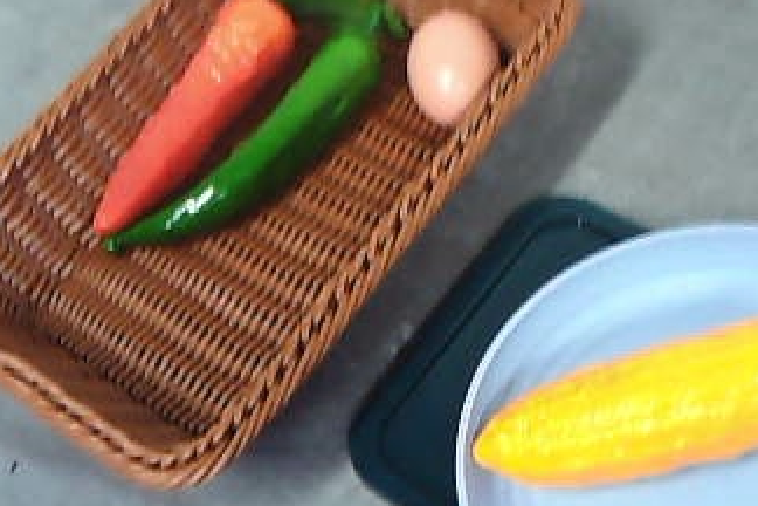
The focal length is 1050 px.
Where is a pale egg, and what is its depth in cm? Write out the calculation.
Location: (450, 64)
Opposite edges: (423, 110), (473, 17)
Apparent span = √((473 − 423)² + (110 − 17)²) = 106 px
Actual span ≈ 5.0 cm
Distance from the camera = focal length × actual span / apparent span = 1050 × 5.0 / 106 = 49.5 cm
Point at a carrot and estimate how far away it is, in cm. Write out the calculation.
Location: (200, 108)
Opposite edges: (129, 224), (276, 1)
Apparent span = √((276 − 129)² + (224 − 1)²) = 267 px
Actual span ≈ 13.1 cm
Distance from the camera = focal length × actual span / apparent span = 1050 × 13.1 / 267 = 51.5 cm
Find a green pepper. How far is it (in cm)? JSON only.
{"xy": [270, 151], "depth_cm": 48.8}
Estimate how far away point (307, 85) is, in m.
0.499
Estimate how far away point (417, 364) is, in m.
0.458
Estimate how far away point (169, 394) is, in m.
0.466
